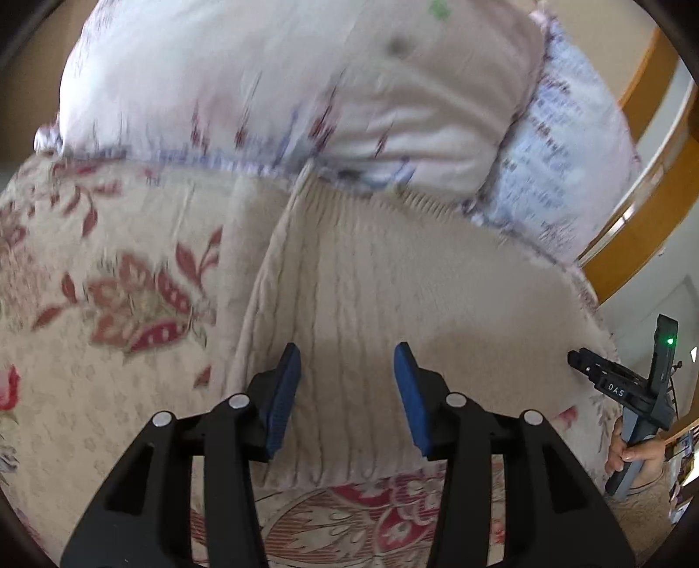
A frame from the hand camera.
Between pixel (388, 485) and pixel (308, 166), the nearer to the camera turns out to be pixel (388, 485).
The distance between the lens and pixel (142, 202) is 16 cm.
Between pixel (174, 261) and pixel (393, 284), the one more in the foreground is pixel (174, 261).
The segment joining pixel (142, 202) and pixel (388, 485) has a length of 26 cm.
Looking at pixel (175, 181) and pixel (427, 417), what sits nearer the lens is pixel (427, 417).
